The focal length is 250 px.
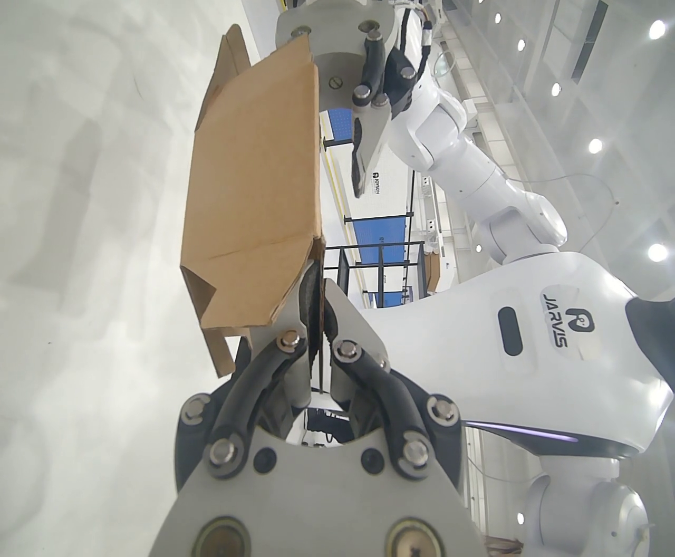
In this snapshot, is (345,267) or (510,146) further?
(510,146)

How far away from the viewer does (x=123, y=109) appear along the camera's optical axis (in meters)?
0.22

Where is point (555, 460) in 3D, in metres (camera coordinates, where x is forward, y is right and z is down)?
(0.309, 0.313, 0.238)

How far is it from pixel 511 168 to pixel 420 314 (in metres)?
5.63

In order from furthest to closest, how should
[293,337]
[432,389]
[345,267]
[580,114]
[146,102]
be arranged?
[580,114] > [345,267] > [432,389] > [146,102] > [293,337]

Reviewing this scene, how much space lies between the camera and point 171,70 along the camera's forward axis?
0.881 feet

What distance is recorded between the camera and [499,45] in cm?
432.2

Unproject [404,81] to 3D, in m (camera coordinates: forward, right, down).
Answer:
(0.131, 0.044, -0.108)

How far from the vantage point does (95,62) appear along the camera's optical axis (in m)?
0.19

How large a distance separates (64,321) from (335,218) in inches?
147.92

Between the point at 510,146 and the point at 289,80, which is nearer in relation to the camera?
the point at 289,80

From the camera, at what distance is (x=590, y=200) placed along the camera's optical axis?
320.6cm

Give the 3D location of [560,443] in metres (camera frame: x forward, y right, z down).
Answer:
(0.292, 0.301, 0.203)

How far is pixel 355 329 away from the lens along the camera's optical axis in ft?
0.32

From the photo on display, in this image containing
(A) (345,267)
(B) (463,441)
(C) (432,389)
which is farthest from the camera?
(A) (345,267)

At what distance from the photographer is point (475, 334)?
0.37 metres

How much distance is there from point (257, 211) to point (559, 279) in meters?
0.42

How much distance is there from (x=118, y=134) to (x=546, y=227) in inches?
24.69

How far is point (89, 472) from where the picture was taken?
17.9 cm

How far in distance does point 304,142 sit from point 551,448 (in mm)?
458

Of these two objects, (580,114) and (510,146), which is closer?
(580,114)

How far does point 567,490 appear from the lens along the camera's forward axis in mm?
286

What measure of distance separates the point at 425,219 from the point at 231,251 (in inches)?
191.73
